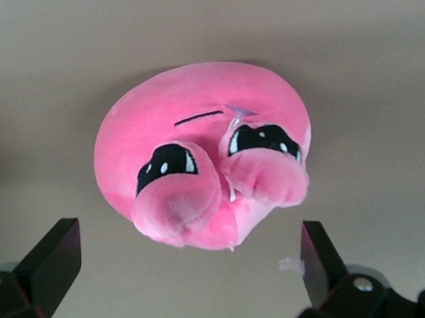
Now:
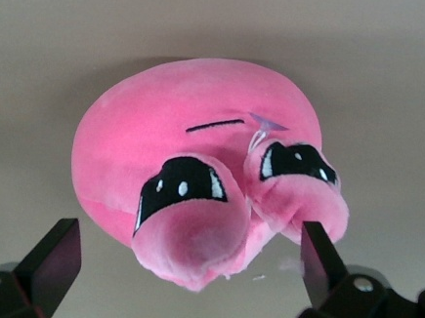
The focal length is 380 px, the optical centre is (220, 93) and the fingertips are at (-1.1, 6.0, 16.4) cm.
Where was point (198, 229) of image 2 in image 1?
[172, 195]
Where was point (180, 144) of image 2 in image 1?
[169, 136]
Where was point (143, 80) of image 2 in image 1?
[142, 88]
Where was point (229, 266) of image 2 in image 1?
[204, 226]
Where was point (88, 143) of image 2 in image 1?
[102, 146]
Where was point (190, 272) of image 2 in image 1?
[169, 230]
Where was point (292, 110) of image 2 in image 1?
[270, 99]
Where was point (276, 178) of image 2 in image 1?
[239, 152]
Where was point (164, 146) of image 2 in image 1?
[157, 139]
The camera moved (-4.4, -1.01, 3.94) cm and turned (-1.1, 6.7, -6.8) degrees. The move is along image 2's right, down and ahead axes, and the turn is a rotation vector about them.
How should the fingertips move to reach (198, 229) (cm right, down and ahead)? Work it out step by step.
Match in image 1: (172, 195)
Lens distortion: small
With the camera's turn undone = (172, 195) rotated by (1.1, -6.7, 6.8) degrees = (115, 180)
Shift in x = 115 - 198 = -83 px
Pixels from centre = 115 - 220 = -105 px
Depth = (focal length * move right - pixels from centre * move ahead) / shift = (380 * (-4.4) - (-105) * 3.94) / (-83) = (-1672 - (-413.7)) / (-83) = -1258.3 / (-83) = 15.2 cm
Right of the camera = (x - centre x) * depth / focal length = (198 - 220) * 15.2 / 380 = -0.9 cm
Down from the camera = (y - centre y) * depth / focal length = (229 - 93) * 15.2 / 380 = 5.4 cm
Offset = (right, down, depth) - fingertips = (-0.9, 5.4, 15.2) - (-1.1, 6.0, 16.4) = (0.2, -0.6, -1.2) cm
Between the fingers? yes
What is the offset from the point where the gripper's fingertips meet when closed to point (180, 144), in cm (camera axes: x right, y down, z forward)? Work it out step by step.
Match in image 1: (169, 136)
Lens distortion: small
With the camera's turn undone = (169, 136) rotated by (1.1, -6.7, 6.8) degrees = (119, 120)
Shift in x = 119 - 180 = -61 px
Pixels from centre = 119 - 220 = -101 px
Depth = (focal length * move right - pixels from centre * move ahead) / shift = (380 * (-4.4) - (-101) * 3.94) / (-61) = (-1672 - (-397.94)) / (-61) = -1274.06 / (-61) = 20.9 cm
Right of the camera = (x - centre x) * depth / focal length = (180 - 220) * 20.9 / 380 = -2.2 cm
Down from the camera = (y - centre y) * depth / focal length = (144 - 93) * 20.9 / 380 = 2.8 cm
Offset = (right, down, depth) - fingertips = (-2.2, 2.8, 20.9) - (-1.1, 6.0, 16.4) = (-1.1, -3.2, 4.5) cm
Between the fingers? no
